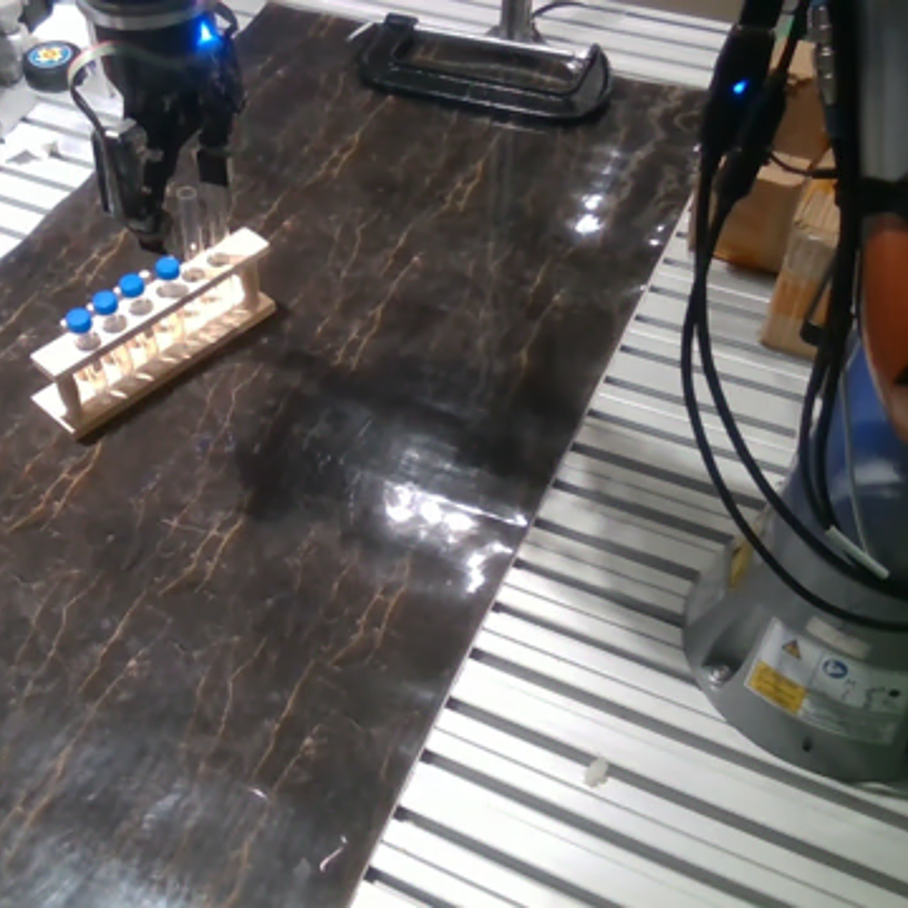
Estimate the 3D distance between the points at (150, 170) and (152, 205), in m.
0.02
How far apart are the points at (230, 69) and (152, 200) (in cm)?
11.6
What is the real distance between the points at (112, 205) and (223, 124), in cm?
11.5
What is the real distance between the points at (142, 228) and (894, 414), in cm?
48.4
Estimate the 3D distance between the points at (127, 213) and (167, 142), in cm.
5.4
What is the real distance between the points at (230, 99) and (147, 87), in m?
0.11
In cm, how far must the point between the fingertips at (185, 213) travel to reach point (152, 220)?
5.7
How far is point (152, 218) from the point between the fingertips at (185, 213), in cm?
5.8
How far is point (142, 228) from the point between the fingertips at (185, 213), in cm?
6.1
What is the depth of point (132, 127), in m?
0.73
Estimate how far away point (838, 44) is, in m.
0.50
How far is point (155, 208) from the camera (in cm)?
77.5
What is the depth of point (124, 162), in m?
0.73
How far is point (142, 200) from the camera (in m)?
0.77
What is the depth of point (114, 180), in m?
0.74
